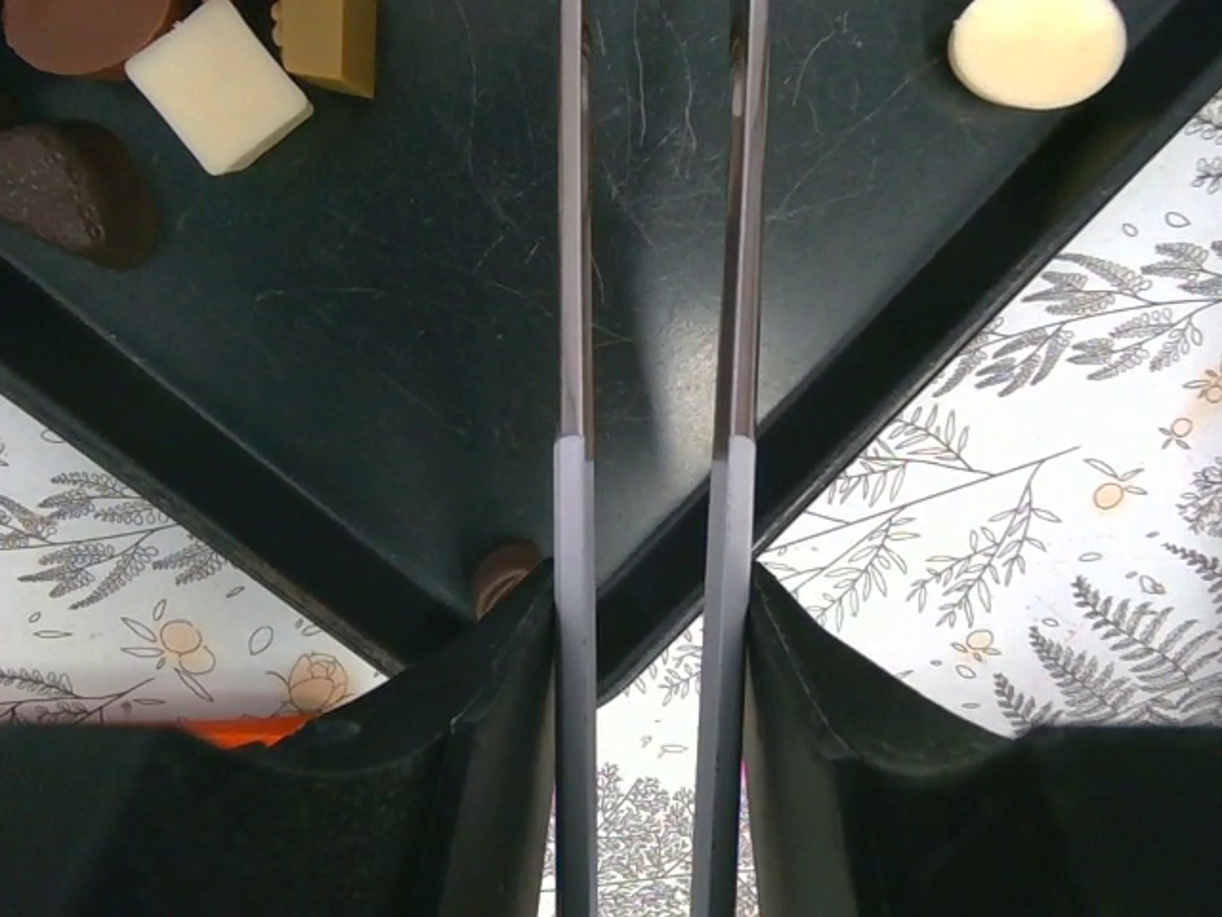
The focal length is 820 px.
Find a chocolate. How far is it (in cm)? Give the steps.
Pixel: (58, 180)
Edges: (46, 239), (101, 128)
Apparent size = sqrt((101 - 46)**2 + (239 - 128)**2) = 124 px
Physical size ~ 2.9 cm
Distance = focal length * physical size / apparent size = 820 * 2.9 / 124 = 19.2 cm
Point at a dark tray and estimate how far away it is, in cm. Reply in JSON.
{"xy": [300, 377], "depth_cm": 20.9}
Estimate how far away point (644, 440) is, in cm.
22.1
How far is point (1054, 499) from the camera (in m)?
0.237
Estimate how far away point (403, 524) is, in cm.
22.1
